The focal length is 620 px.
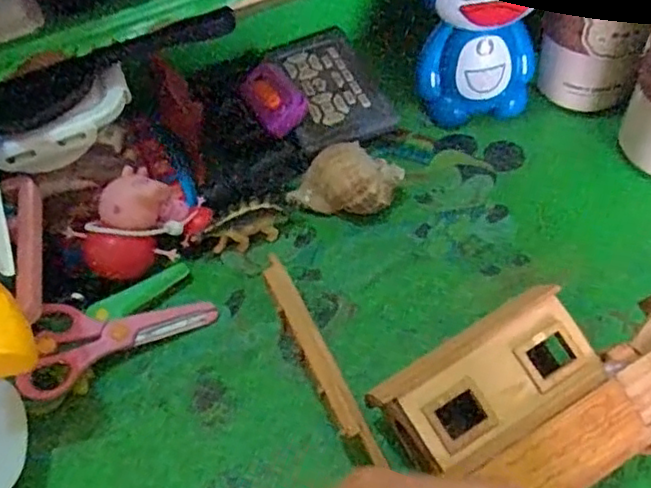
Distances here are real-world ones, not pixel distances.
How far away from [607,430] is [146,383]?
26.5 centimetres

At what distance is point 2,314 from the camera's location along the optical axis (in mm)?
307

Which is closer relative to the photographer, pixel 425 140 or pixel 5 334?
pixel 5 334

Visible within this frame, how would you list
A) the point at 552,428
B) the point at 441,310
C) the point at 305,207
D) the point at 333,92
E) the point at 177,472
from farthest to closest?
the point at 333,92, the point at 305,207, the point at 441,310, the point at 177,472, the point at 552,428

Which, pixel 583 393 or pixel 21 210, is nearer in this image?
pixel 583 393

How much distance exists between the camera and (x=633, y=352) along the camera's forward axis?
0.294 meters

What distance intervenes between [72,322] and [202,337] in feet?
0.264

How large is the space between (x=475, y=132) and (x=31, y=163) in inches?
12.54

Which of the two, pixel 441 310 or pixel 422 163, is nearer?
pixel 441 310

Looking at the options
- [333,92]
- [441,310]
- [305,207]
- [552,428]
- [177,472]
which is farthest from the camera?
[333,92]

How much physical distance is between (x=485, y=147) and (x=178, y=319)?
0.263m

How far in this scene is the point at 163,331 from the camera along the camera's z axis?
40.4 centimetres

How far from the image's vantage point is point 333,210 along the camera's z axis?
17.43 inches

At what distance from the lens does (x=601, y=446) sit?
0.918 feet

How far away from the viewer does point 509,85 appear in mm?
480

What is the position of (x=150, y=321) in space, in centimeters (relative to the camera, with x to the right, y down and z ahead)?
(-11.3, 5.0, 40.5)

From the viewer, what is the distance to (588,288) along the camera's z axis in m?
0.398

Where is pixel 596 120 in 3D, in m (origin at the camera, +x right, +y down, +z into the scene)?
(0.211, -0.096, 0.480)

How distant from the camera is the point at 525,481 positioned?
27.1 cm

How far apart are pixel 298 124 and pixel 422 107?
0.103 meters

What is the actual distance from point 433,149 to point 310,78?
0.120 metres

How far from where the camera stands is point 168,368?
0.396 meters

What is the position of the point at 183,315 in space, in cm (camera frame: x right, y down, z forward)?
(-9.3, 4.7, 41.1)
